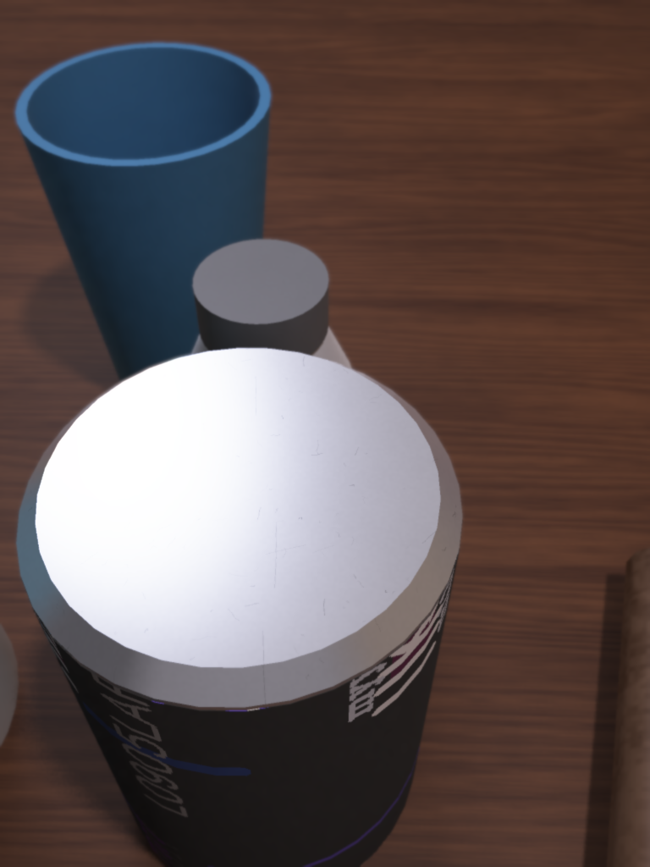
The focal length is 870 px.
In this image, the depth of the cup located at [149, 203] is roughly 8.9 in.
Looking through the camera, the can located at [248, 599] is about 5.1 in away.
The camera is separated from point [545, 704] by 9.2 in.
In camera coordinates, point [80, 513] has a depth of 5.5 in.
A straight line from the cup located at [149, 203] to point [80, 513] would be 4.5 in long.
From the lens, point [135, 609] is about 5.0 in away.
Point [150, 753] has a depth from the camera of 5.5 in.
